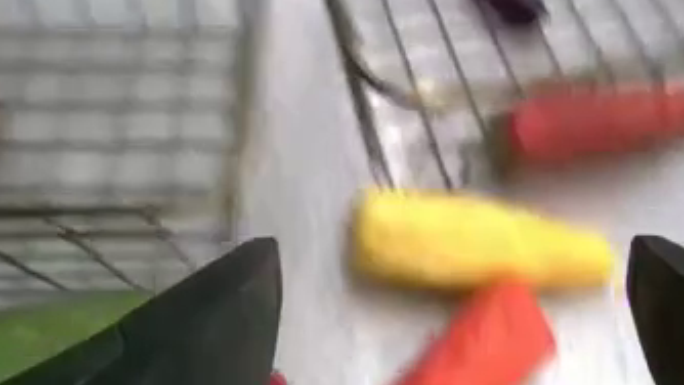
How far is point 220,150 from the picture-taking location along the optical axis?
0.347 metres

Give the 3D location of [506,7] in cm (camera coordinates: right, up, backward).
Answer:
(10.4, 11.7, -40.8)

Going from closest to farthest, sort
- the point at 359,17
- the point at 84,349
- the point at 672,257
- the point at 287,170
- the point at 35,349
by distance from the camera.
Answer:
the point at 84,349, the point at 672,257, the point at 35,349, the point at 287,170, the point at 359,17

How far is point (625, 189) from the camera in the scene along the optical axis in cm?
34.3

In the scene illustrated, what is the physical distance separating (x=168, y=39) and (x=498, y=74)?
0.630 feet

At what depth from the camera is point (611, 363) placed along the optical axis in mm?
294

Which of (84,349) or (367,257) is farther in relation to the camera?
(367,257)

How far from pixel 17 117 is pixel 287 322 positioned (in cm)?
18.1

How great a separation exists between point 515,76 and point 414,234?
143 millimetres

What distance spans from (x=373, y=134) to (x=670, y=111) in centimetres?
15.6

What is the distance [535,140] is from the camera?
319 millimetres

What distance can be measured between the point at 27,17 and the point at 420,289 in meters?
0.275

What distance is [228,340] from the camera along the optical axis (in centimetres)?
8.3

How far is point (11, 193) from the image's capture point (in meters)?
0.328

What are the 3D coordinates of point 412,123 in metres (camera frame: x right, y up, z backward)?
(0.039, 0.038, -0.364)

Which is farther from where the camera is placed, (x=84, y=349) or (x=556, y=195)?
(x=556, y=195)

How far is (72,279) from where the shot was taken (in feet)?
1.008

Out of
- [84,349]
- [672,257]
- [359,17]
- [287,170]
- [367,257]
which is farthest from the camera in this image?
[359,17]

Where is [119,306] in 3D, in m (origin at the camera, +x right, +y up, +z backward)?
(-0.083, -0.042, -0.260)

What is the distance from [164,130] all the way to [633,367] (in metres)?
0.255

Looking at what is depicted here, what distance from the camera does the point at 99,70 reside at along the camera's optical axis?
0.372 meters

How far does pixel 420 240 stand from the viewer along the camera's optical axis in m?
0.292

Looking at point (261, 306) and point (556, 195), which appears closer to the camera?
point (261, 306)
